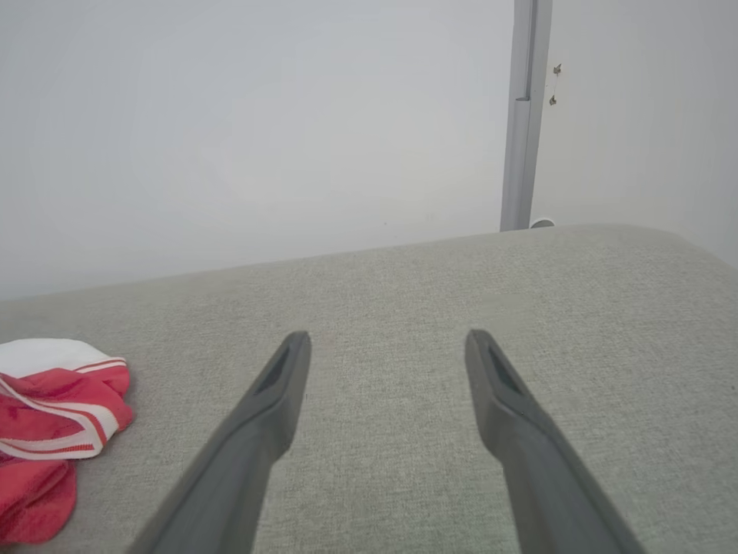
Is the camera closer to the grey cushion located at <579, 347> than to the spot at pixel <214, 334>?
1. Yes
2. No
1.
